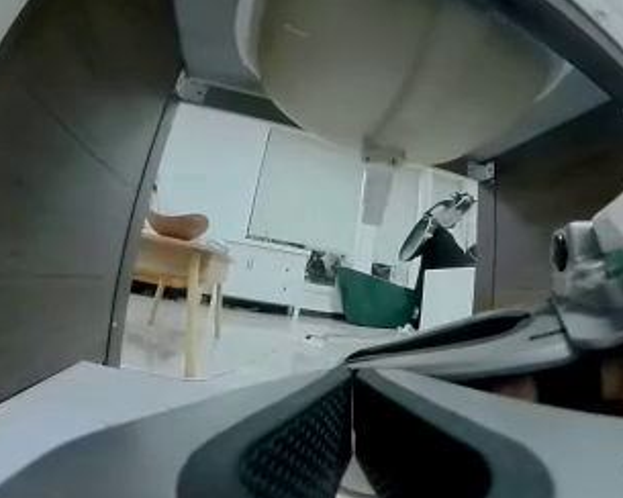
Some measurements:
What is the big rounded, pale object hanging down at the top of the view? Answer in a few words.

The underside of a sink

The spot at (374, 270) vs the spot at (303, 270): how much deeper into the scene is the first? Answer in a sentence.

The spot at (374, 270) sits 2.9 ft further back.

Camera-wise, the spot at (160, 247) or the spot at (117, 380), which is closer? Answer in a sentence.

The spot at (117, 380) is nearer the lens.

Tell me which of the spot at (380, 21) and the spot at (207, 333) sits nearer to the lens. Answer in a sentence.

That would be the spot at (380, 21).

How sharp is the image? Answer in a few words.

Somewhat soft and blurry

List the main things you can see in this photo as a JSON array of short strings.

["gripper jaws", "underside of a sink", "dark cabinet sides", "wooden table", "brown curved object on the table", "white cabinets", "green tub", "metal tool or gripper at the right"]

Which is closer to where the photo was taken from, the sink bowl seen at (378, 47) or the spot at (246, 317)? Answer in a sentence.

It's the sink bowl seen at (378, 47).

